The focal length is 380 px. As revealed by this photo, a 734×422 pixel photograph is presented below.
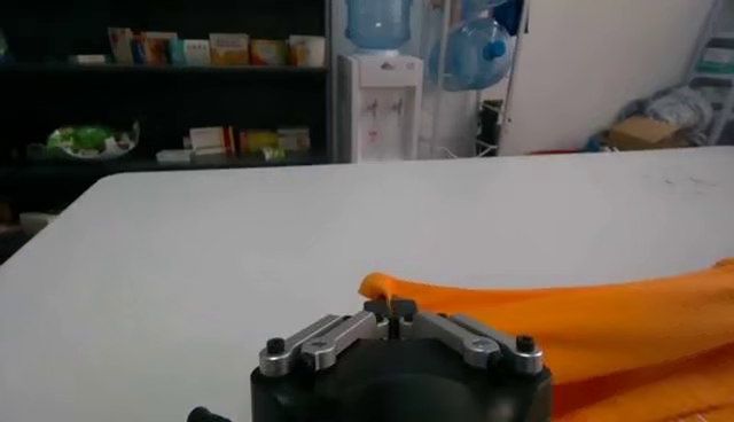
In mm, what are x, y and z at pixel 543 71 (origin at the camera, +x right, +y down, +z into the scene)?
(921, -761, 1971)

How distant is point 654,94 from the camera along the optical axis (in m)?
2.180

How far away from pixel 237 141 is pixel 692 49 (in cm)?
251.1

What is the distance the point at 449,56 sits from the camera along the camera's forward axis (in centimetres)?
154.0

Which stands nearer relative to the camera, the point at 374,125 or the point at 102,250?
the point at 102,250

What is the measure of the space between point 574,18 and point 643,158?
1.571m

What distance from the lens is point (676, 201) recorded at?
0.532 metres

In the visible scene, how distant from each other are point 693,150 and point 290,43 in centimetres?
136.4

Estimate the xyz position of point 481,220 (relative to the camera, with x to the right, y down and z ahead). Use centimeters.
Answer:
(13.9, 0.4, 46.4)

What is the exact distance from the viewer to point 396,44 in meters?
1.493

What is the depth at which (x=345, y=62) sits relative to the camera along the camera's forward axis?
1471 millimetres

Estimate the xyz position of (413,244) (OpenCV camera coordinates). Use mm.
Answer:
(50, 30, 411)

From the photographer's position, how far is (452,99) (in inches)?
75.75

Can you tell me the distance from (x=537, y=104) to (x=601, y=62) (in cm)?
40.4

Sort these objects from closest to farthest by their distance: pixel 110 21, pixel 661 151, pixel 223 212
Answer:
pixel 223 212, pixel 661 151, pixel 110 21

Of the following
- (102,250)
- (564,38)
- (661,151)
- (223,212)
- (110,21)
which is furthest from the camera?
(564,38)

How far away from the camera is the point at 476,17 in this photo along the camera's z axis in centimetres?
154.8

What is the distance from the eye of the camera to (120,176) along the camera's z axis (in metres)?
0.556

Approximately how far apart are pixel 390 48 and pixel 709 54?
74.61 inches

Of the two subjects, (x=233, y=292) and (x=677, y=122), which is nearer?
(x=233, y=292)

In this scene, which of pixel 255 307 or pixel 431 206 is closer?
pixel 255 307

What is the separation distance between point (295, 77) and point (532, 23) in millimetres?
1192

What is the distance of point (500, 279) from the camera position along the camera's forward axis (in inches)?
14.13
